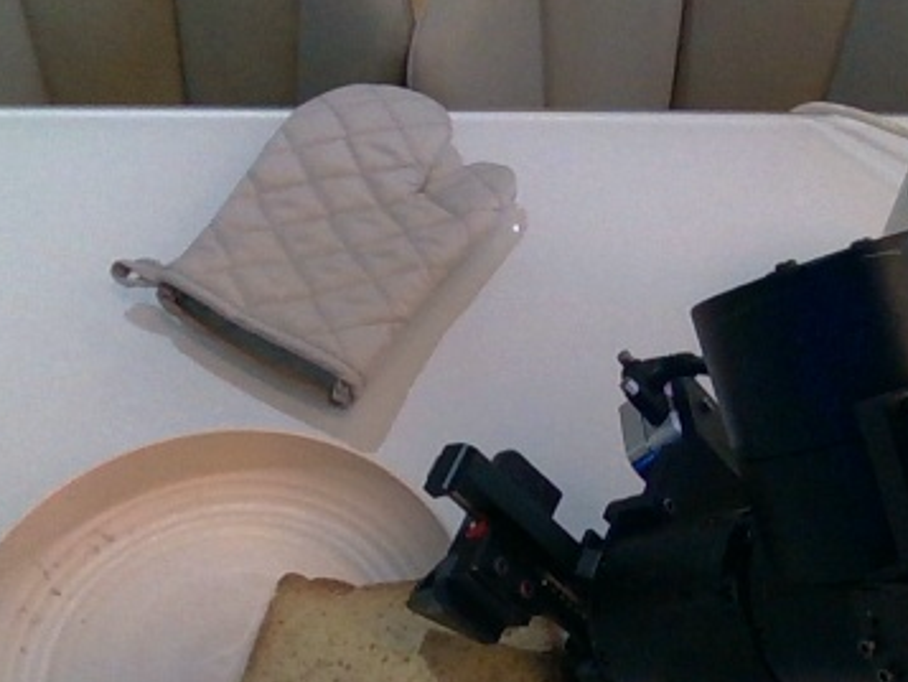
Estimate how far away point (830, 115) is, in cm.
75.2
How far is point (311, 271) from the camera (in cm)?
57.0
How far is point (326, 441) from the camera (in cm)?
52.4
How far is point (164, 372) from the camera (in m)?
0.561
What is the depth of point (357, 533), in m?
0.486
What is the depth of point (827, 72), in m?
0.860
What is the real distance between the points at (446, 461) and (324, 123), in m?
0.432
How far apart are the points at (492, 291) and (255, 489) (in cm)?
20.5
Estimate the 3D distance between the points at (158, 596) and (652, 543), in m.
0.265
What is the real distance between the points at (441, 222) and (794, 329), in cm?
41.9
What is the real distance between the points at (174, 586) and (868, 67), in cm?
71.9
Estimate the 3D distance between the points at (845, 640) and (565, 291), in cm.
46.4
